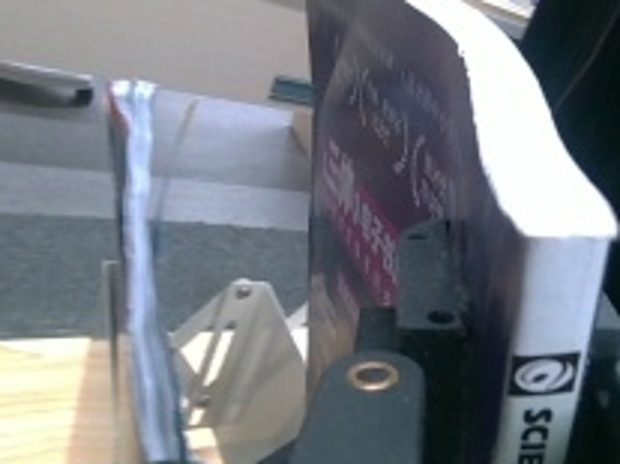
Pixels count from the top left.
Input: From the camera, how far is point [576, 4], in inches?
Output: 56.3 inches.
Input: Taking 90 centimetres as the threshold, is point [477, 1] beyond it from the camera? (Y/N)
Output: Y.
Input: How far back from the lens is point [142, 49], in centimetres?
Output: 151.4 centimetres.
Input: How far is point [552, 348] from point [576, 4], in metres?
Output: 1.586 metres.
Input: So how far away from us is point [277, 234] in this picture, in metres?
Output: 1.857 metres.
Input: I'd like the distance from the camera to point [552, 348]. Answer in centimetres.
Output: 6.3 centimetres.
